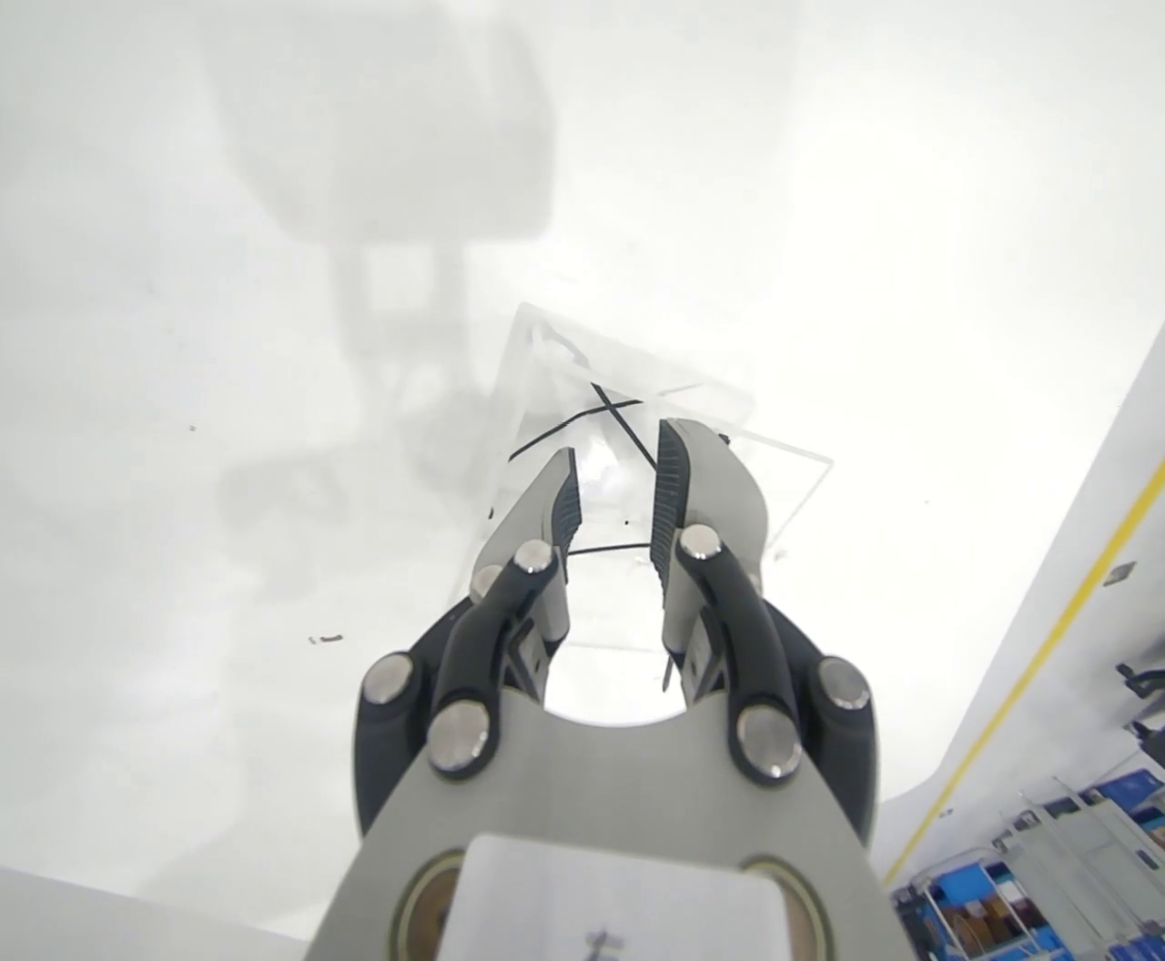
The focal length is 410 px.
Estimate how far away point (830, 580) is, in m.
0.226
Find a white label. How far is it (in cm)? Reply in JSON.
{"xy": [528, 899], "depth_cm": 4.3}
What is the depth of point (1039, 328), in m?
0.166
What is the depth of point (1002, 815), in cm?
345.9
